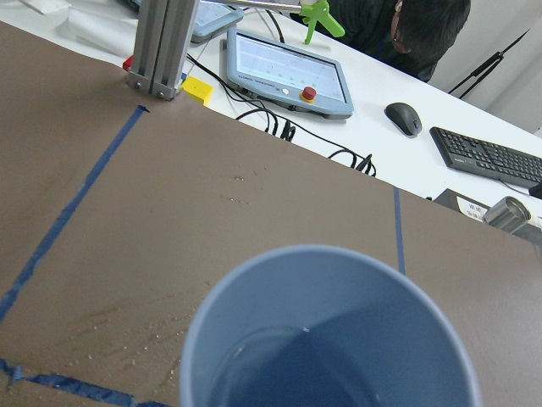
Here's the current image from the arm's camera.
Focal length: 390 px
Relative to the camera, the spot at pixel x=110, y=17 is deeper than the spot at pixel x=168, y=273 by 36.0 cm.
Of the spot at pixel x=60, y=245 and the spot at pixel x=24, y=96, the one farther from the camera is the spot at pixel x=24, y=96.
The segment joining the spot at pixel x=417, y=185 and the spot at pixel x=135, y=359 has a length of 68.7 cm.
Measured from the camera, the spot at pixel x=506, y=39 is 209.7 cm away.
